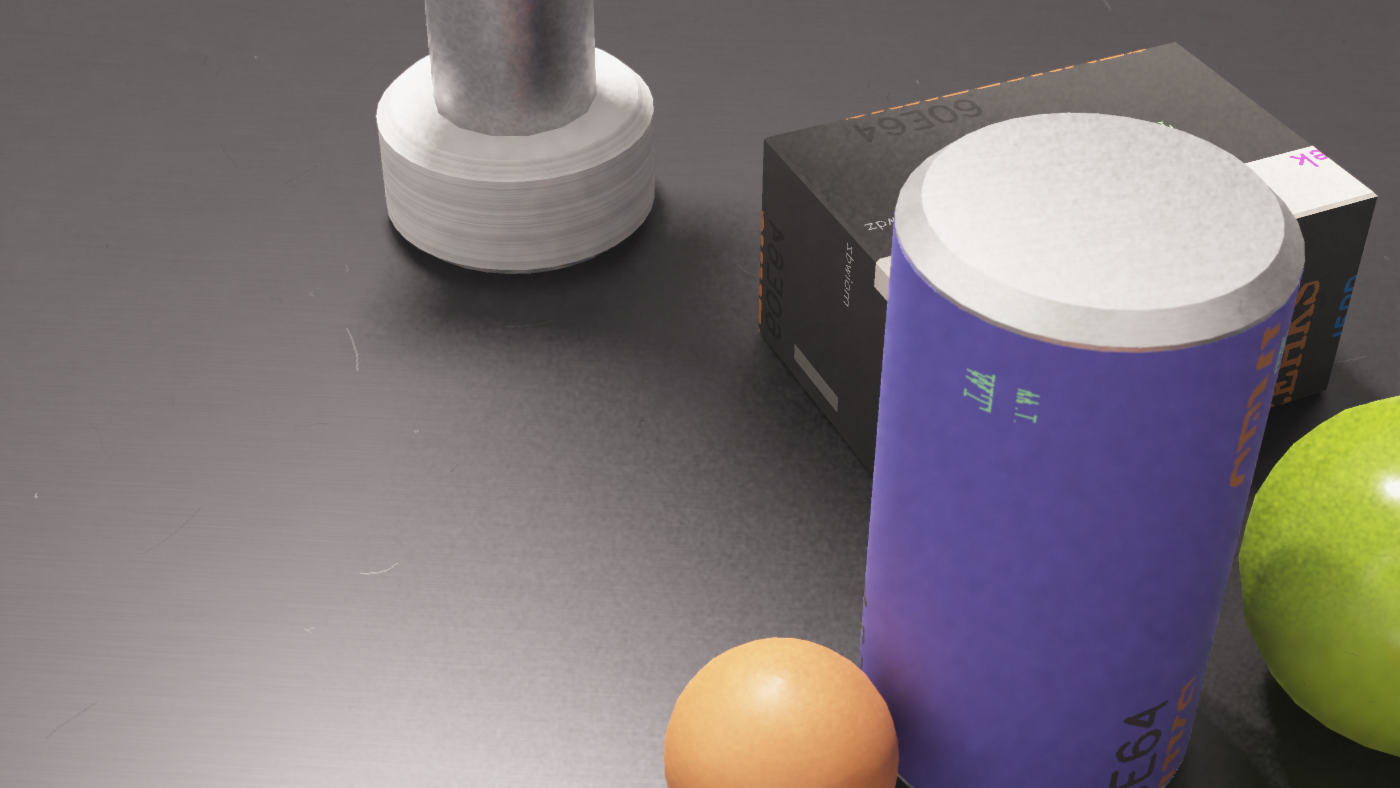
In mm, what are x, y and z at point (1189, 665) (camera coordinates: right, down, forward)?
(88, 49, 348)

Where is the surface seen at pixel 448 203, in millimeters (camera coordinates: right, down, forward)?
(-64, -49, 495)

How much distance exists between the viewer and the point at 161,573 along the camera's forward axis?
42.1 centimetres

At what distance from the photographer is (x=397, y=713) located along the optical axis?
0.390 meters

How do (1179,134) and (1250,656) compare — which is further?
(1250,656)

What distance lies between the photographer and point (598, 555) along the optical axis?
426 mm

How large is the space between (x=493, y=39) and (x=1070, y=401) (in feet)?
0.750

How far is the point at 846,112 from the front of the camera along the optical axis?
1.887ft

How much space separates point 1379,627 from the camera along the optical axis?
0.346 m

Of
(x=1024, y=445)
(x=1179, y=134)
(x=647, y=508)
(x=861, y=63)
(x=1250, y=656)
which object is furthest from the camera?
(x=861, y=63)

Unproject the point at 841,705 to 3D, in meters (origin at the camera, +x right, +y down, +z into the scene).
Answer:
(0.025, 0.054, 0.339)

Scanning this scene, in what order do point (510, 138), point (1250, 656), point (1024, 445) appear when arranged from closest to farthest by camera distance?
point (1024, 445) < point (1250, 656) < point (510, 138)

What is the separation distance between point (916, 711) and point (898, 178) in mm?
136

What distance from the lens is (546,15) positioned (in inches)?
18.85

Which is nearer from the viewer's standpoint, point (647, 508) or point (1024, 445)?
point (1024, 445)

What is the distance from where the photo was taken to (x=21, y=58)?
598 millimetres

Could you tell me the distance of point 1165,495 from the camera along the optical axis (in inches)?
12.28

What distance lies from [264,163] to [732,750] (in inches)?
11.12

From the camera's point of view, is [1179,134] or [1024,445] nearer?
[1024,445]

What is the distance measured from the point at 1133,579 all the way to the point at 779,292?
16.6cm

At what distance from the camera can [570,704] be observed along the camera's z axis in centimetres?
39.2

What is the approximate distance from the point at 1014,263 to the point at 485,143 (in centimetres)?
22.3

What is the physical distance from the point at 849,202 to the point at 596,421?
8.2cm
